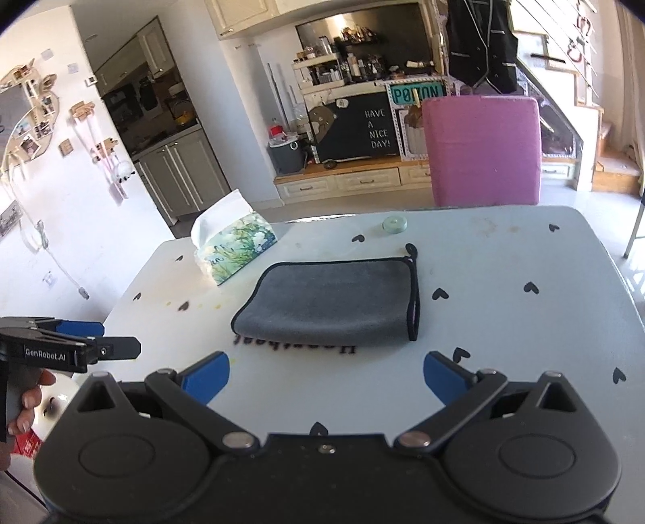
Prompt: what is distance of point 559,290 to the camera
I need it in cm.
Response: 38.2 centimeters or so.

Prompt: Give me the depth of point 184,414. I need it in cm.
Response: I'd say 6.2 centimeters.

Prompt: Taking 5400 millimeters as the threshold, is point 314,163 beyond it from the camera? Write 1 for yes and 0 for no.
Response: 0

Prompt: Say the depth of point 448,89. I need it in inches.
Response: The depth is 58.8 inches.

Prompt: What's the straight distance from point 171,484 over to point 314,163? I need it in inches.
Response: About 96.4 inches, straight-line.

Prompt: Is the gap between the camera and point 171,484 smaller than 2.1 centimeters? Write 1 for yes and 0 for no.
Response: 0

